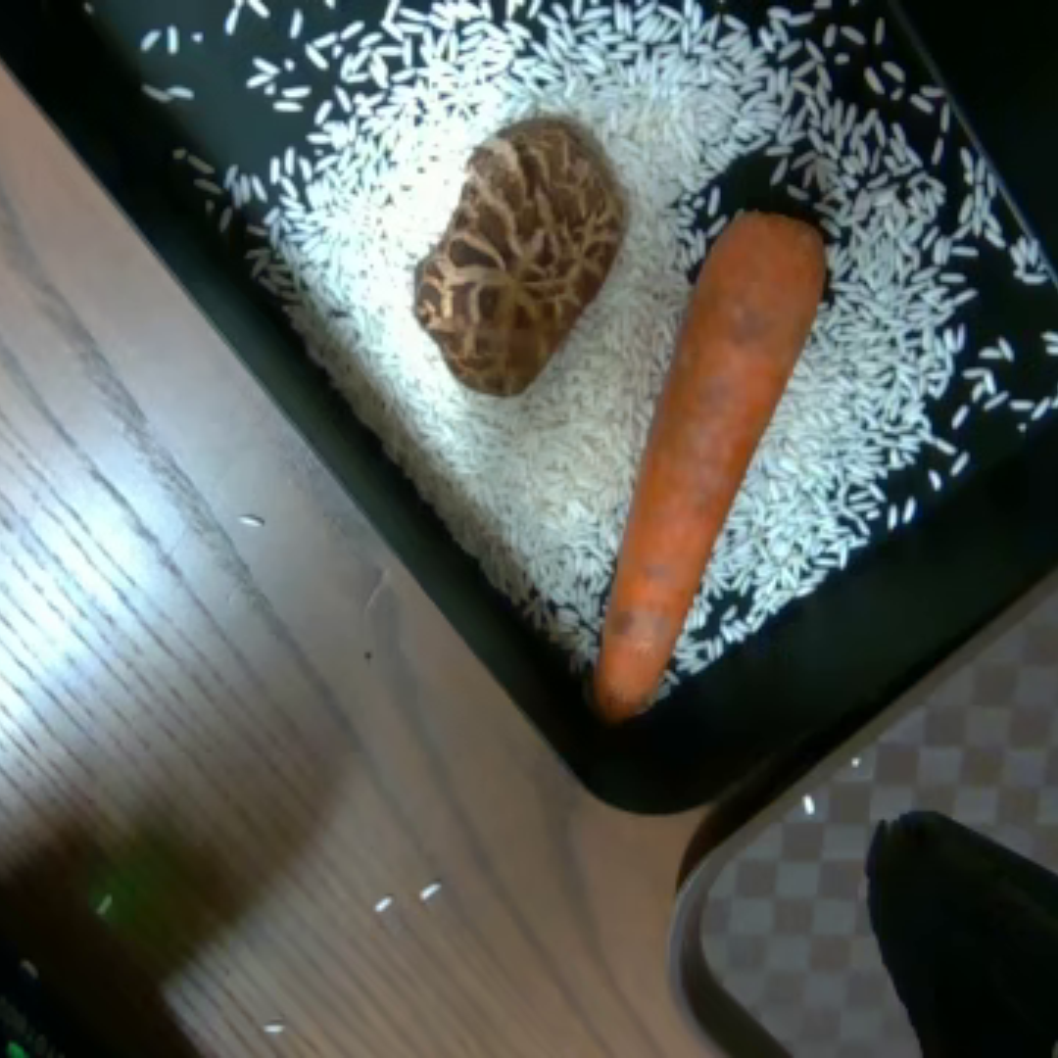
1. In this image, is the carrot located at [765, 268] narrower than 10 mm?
No
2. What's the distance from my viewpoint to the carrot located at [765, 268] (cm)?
About 22.0 cm
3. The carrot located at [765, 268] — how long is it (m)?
About 0.135 m
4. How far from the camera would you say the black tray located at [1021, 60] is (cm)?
About 21.8 cm
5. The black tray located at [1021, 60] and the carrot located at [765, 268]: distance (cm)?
About 7.6 cm
